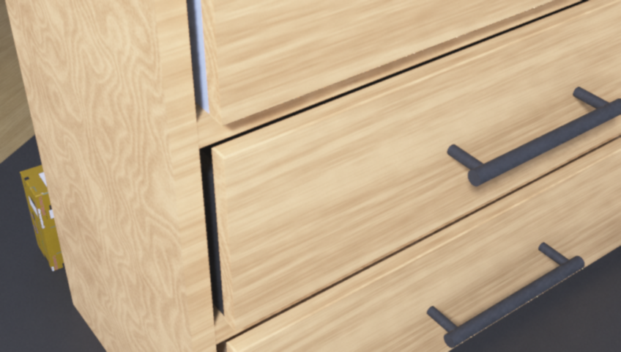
(1) Checking: how far is the spot at pixel [366, 333] from my camera right now, in centimeters? Answer in a sentence.
Solution: The z-distance from the camera to the spot at pixel [366, 333] is 59.2 centimeters.
(2) From the camera, how far is the spot at pixel [545, 48], in centimeters? Answer in a sentence.
Solution: The camera is separated from the spot at pixel [545, 48] by 55.1 centimeters.
(3) Where along the depth axis is the spot at pixel [474, 273], counting from the camera, in centimeters? Answer in a sentence.
Solution: The camera's distance to the spot at pixel [474, 273] comes out to 64.4 centimeters.
(4) distance the spot at pixel [384, 323] and the spot at pixel [605, 158]
I need it in centimeters. Answer in a sentence.
Solution: The straight-line distance between the spot at pixel [384, 323] and the spot at pixel [605, 158] is 23.1 centimeters.
(5) What's the distance to the spot at pixel [605, 158] from the camera position, in centimeters? Answer in a sentence.
Solution: The spot at pixel [605, 158] lies at roughly 67.9 centimeters from the camera.
